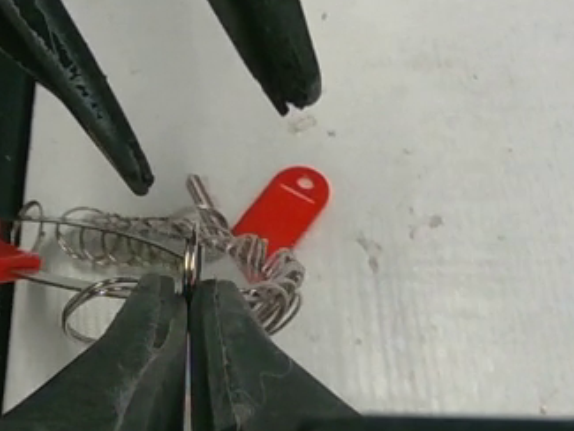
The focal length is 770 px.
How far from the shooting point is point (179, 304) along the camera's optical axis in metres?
0.14

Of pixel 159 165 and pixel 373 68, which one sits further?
pixel 373 68

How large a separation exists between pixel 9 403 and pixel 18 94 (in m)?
0.13

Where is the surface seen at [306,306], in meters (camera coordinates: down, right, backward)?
(0.031, 0.006, -0.265)

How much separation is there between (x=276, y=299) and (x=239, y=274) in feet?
0.05

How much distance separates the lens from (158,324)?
11.5 centimetres

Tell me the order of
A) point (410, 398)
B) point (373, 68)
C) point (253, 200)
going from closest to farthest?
1. point (410, 398)
2. point (253, 200)
3. point (373, 68)

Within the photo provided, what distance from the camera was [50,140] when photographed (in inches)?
11.71

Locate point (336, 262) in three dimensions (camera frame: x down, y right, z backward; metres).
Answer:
(0.016, 0.016, -0.273)

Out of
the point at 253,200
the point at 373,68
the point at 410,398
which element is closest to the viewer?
the point at 410,398

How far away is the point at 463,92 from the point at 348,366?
120 millimetres

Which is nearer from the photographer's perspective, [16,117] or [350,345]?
[350,345]

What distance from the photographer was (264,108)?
0.30 meters

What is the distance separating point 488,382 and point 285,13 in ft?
0.54

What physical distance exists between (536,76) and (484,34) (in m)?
0.03

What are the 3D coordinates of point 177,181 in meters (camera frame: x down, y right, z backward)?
(-0.013, -0.042, -0.288)

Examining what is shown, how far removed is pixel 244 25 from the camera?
0.14m

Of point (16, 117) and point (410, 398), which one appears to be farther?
point (16, 117)

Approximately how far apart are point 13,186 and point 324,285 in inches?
4.90

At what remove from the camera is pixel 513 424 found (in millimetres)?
36

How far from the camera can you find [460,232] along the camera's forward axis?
278 mm

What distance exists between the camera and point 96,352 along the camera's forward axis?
100mm

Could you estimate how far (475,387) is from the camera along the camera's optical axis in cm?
25.2
